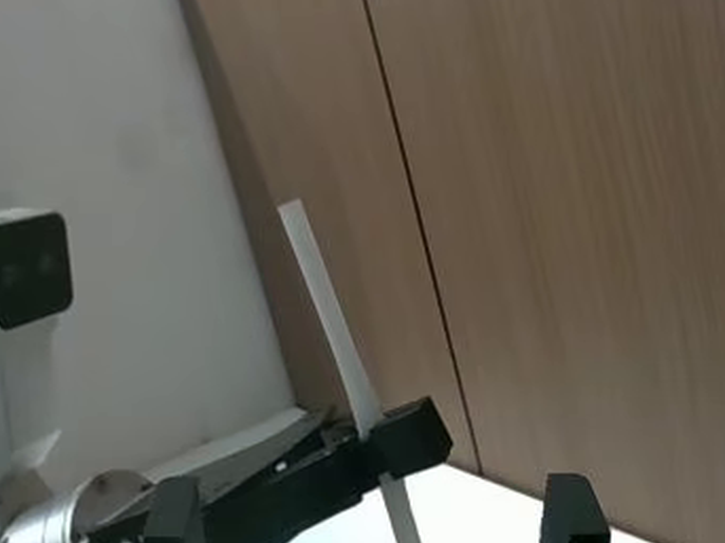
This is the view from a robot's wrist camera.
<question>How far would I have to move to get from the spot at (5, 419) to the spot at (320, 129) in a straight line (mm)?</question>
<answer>503</answer>
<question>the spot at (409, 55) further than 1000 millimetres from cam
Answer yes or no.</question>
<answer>no</answer>
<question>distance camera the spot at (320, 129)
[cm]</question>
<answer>77.7</answer>
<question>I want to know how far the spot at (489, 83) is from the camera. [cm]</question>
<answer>56.7</answer>
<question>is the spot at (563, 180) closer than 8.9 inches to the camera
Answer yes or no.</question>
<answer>no</answer>
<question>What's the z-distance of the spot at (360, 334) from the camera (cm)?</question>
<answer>84.3</answer>
